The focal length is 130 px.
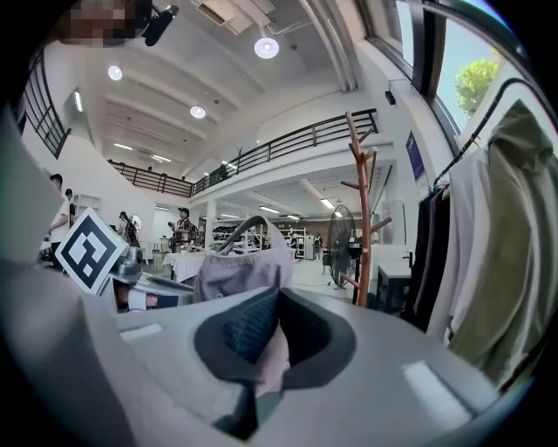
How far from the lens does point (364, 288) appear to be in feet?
1.369

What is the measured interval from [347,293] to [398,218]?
1978 millimetres

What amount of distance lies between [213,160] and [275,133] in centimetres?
312.4

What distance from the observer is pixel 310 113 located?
283.3 centimetres

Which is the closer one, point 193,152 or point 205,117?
point 205,117

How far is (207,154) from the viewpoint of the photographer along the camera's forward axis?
4.985 meters

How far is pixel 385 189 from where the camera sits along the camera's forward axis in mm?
2629

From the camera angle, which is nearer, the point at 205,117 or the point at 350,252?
the point at 350,252

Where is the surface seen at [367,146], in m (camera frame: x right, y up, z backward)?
(1.477, 1.298, -1.817)

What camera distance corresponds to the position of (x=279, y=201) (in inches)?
197.18

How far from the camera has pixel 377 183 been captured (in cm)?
308.9

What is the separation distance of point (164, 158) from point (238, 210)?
4827 mm

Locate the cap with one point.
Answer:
[244,271]

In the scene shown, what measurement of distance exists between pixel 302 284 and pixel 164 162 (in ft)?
27.549

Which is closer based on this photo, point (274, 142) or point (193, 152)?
point (274, 142)

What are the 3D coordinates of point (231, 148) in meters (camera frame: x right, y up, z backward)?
(-1.861, 2.794, -4.448)

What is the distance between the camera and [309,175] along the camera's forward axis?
8.246ft

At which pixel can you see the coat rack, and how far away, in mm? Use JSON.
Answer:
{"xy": [364, 223], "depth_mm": 438}

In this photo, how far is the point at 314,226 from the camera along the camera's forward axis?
6048 mm
